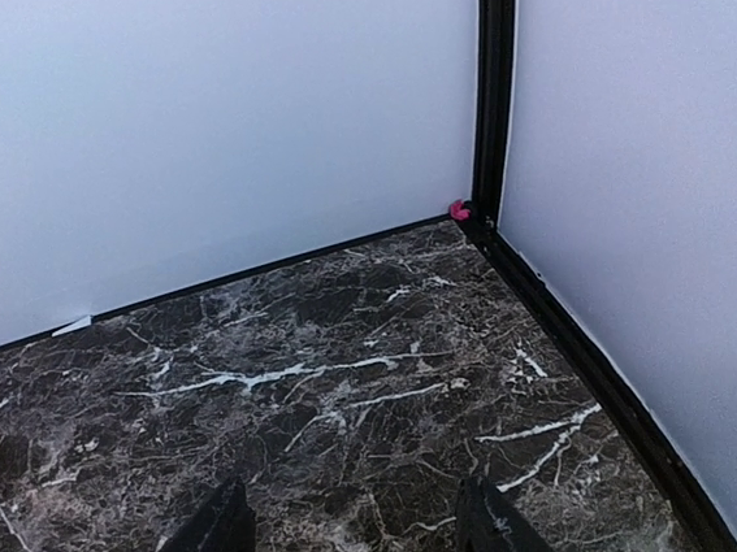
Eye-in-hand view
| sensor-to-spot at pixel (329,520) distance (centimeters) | 29.8 |
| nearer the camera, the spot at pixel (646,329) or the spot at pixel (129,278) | spot at pixel (646,329) |
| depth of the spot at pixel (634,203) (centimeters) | 35.1 |
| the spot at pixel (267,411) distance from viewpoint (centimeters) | 37.2 |
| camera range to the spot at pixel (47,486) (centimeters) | 30.9 |
